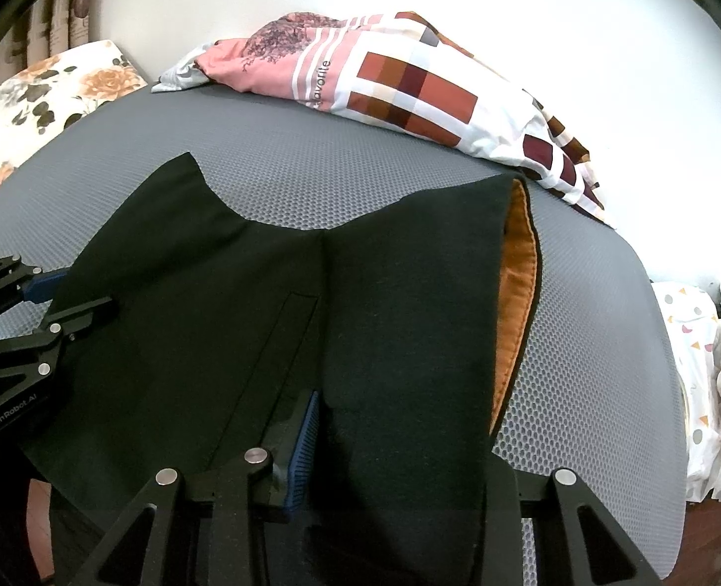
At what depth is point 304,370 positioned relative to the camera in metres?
0.157

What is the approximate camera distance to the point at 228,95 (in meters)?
0.444

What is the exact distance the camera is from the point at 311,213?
11.17 inches

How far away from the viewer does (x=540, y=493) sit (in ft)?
0.190

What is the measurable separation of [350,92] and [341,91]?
0.014 m

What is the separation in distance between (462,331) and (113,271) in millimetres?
229

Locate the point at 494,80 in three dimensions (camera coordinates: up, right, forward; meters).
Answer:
(0.342, 0.208, 0.365)

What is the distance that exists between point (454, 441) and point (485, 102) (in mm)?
468

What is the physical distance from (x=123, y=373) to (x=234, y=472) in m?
0.136

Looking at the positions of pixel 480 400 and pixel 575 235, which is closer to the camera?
pixel 480 400

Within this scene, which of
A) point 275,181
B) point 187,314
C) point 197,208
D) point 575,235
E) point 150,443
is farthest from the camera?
point 575,235

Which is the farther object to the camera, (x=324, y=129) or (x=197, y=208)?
(x=324, y=129)

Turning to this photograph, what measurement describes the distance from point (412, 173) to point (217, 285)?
0.916ft

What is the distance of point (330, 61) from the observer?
35.7cm

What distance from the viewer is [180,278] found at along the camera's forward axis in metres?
0.187

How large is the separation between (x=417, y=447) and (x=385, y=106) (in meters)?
0.432

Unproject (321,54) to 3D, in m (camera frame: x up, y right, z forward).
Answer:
(0.362, -0.059, 0.356)

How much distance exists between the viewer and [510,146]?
39.6cm

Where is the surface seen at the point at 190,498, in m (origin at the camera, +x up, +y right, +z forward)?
(-0.052, -0.045, 0.057)

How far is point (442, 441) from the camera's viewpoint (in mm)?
79

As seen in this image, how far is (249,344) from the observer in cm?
16.5

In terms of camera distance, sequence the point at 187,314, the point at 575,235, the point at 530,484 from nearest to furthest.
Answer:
the point at 530,484 → the point at 187,314 → the point at 575,235
